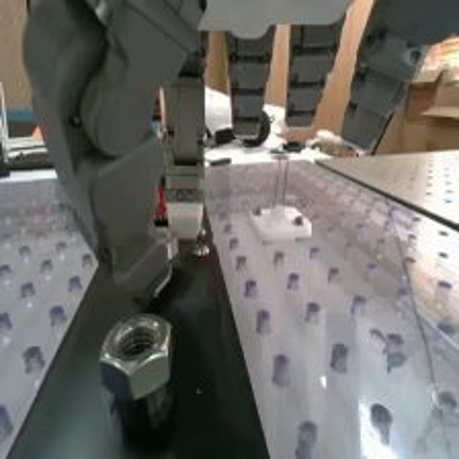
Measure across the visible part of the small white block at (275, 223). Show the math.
True size: about 4.1 cm
Edges: (253, 223), (310, 223)
Size in the image = 310 - 253 = 57 px
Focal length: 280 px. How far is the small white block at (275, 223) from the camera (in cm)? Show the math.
Distance = focal length * true size / size in the image = 280 * 4.1 / 57 = 20.1 cm
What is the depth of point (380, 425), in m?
0.09
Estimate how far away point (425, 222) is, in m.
0.22
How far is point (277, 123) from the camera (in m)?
1.11
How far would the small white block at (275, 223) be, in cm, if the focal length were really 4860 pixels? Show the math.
Distance = focal length * true size / size in the image = 4860 * 4.1 / 57 = 349.6 cm
